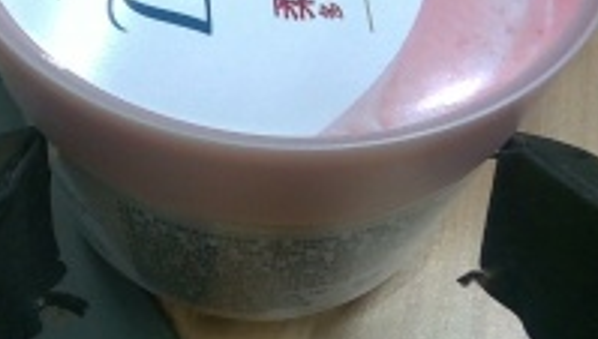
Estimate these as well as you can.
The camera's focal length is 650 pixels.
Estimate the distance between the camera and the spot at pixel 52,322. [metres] 0.133 m
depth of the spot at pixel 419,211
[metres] 0.095 m
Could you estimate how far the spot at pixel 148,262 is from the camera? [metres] 0.101 m
